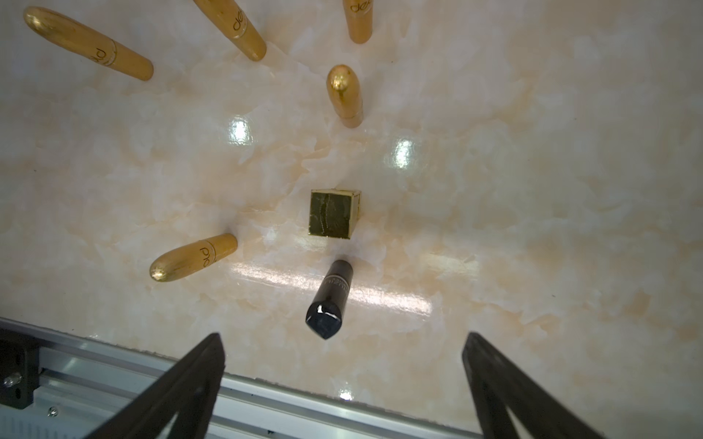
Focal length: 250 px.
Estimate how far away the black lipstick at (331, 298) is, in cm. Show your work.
Real size: about 1.9 cm
Edges: (317, 291), (345, 305)
Apparent size = sqrt((345 - 317)^2 + (305 - 291)^2) = 31 px
Depth = focal length * real size / apparent size = 250 * 1.9 / 31 = 15.3 cm
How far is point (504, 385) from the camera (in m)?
0.07
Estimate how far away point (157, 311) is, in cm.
23.3
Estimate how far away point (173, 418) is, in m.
0.07
